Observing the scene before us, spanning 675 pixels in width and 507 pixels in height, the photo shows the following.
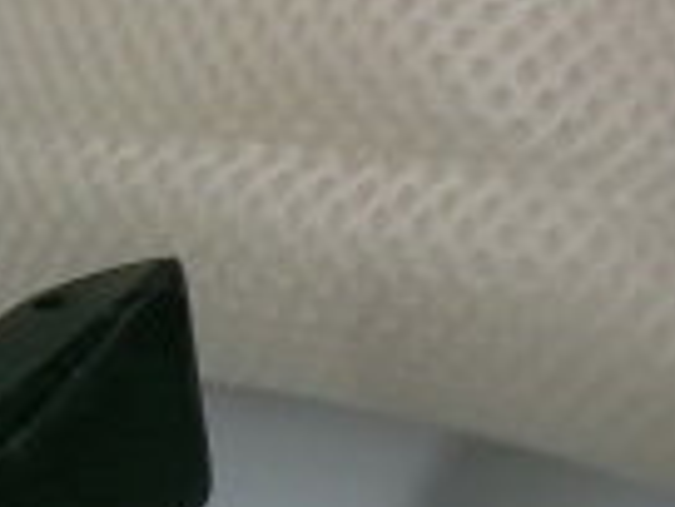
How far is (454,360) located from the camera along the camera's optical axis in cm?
13.4

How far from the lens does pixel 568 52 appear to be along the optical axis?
0.431ft

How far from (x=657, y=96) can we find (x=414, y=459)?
0.223 feet

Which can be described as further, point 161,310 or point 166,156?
point 166,156

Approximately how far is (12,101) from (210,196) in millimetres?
36

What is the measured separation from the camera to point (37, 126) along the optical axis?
15.3 centimetres

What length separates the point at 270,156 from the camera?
142 millimetres

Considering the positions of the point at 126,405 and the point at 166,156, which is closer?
the point at 126,405

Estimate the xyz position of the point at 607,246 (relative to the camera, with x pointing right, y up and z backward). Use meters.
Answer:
(0.032, 0.001, -0.125)

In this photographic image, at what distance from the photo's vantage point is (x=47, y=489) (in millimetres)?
77

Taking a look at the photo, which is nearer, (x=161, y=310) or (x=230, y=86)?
(x=161, y=310)

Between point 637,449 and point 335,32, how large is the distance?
0.211ft

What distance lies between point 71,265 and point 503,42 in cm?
5.8

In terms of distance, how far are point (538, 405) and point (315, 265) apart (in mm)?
32

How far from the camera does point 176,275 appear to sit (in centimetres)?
9.3

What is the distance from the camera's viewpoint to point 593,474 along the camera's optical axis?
0.533ft

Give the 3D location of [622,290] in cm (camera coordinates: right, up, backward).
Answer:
(3.3, -0.4, -12.4)

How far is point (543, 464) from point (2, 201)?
83 mm

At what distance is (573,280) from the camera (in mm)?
125

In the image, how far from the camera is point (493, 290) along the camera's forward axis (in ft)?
0.422

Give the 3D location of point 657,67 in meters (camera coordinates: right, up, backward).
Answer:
(0.040, 0.024, -0.132)
